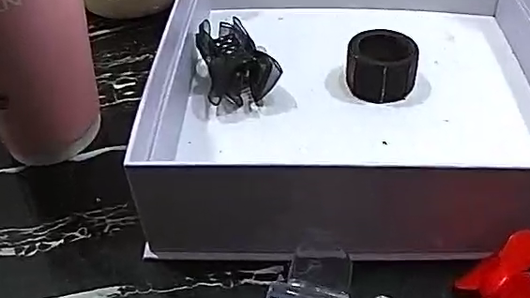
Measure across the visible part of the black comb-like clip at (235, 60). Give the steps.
Real span ≈ 3.5 cm
Opposite edges: (207, 68), (268, 53)
Span in the image = √((268 − 207)² + (68 − 53)²) = 63 px
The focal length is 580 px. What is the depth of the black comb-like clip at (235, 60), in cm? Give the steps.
Depth = focal length × real span ÷ span in the image = 580 × 3.5 ÷ 63 = 32.2 cm
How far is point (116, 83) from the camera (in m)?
0.351
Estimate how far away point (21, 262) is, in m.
0.260
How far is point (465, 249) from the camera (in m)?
0.251
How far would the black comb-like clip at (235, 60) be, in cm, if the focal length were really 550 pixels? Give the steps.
Depth = focal length × real span ÷ span in the image = 550 × 3.5 ÷ 63 = 30.6 cm
